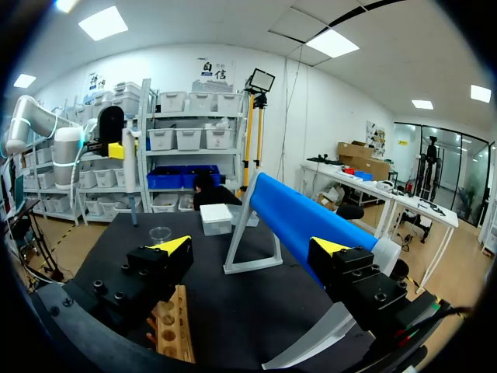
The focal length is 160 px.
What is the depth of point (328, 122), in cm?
279.9
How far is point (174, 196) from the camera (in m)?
2.014
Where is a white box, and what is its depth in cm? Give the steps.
Position in the image: (216, 215)
Opposite edges: (202, 221), (232, 217)
Apparent size = √((232 − 202)² + (221 − 217)²) = 30 px
Actual size ≈ 10.6 cm
Distance from the camera = focal length × actual size ÷ apparent size = 160 × 10.6 ÷ 30 = 56.5 cm
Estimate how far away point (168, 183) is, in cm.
162.9
